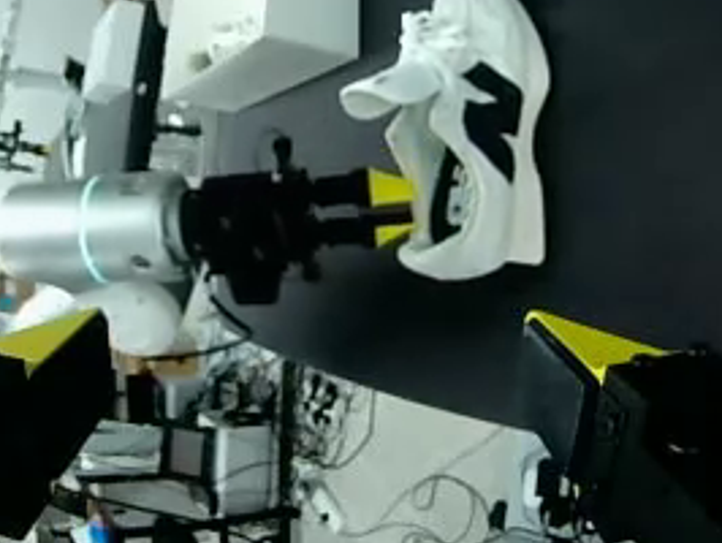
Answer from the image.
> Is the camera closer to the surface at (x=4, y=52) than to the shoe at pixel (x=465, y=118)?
No
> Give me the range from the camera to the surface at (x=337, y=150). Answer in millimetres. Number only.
733
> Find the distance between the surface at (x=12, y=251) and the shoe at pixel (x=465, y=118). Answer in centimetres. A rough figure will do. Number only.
42
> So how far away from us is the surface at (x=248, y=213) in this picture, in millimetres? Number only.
447
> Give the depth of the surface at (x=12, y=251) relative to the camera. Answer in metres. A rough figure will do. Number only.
0.46
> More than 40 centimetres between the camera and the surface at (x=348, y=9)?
Yes
